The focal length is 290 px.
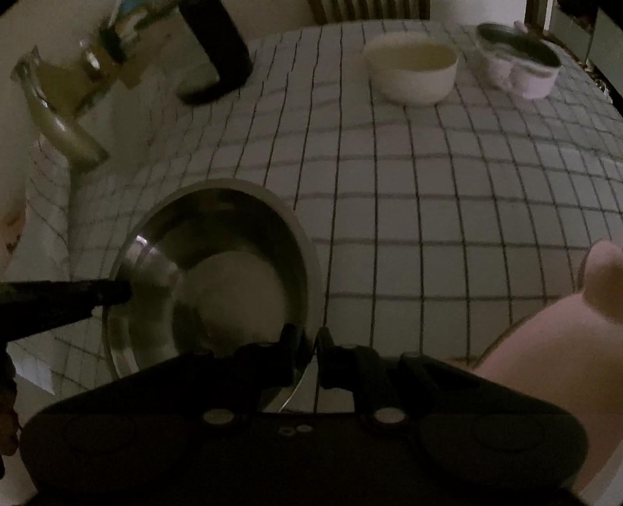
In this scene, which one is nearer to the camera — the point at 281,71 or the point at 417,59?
the point at 417,59

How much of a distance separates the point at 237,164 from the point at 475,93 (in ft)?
1.018

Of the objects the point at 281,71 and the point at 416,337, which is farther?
the point at 281,71

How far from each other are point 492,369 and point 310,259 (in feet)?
0.414

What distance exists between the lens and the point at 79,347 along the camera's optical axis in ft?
0.918

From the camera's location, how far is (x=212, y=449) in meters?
0.045

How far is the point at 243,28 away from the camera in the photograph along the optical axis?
869 millimetres

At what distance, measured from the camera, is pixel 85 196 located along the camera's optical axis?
39.7cm

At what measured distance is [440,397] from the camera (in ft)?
0.200

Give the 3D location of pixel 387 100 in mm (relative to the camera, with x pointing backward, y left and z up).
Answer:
(-294, -96, 195)

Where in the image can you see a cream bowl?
(412,66)

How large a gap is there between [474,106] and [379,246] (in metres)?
0.223

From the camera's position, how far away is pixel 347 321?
21.9cm

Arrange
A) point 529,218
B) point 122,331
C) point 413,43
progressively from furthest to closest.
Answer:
point 413,43
point 529,218
point 122,331

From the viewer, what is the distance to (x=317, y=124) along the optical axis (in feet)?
0.994

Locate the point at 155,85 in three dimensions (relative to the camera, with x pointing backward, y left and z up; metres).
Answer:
(-0.478, 0.327, 0.390)

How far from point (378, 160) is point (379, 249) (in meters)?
0.097

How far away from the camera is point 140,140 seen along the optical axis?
0.362 meters
